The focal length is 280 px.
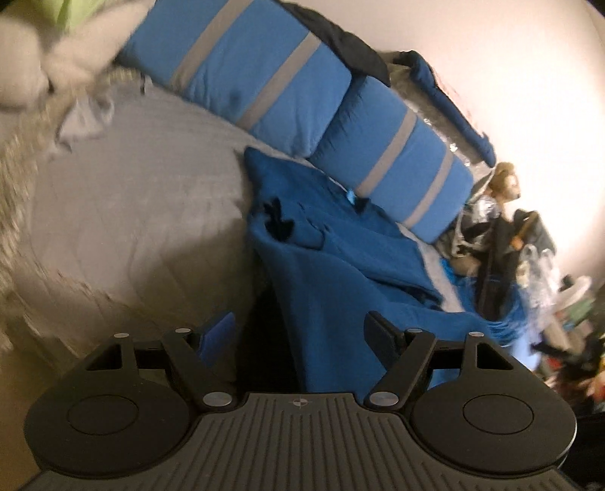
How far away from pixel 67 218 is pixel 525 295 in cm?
119.5

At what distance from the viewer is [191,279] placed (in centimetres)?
26.8

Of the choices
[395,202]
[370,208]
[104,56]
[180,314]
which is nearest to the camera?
[180,314]

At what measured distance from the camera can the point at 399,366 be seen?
7.2cm

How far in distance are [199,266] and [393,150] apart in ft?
2.13

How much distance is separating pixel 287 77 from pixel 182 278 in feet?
1.75

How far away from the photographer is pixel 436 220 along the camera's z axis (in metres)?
0.87

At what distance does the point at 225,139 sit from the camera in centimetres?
53.8

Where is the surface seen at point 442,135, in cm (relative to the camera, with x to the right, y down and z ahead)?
(50.3, -41.0, 83.1)

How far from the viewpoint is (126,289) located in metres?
0.21

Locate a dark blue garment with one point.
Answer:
(340,272)

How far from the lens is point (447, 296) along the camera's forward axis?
74.1 centimetres

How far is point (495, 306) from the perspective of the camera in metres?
0.76

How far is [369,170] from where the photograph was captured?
2.431 ft

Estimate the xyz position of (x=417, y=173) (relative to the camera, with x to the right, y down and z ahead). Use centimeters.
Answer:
(35.4, -23.4, 77.3)

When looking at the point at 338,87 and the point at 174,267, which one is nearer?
the point at 174,267

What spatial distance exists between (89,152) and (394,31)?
1030 mm

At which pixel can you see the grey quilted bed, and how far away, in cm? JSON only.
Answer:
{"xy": [132, 196], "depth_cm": 28.2}

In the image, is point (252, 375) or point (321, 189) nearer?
point (252, 375)
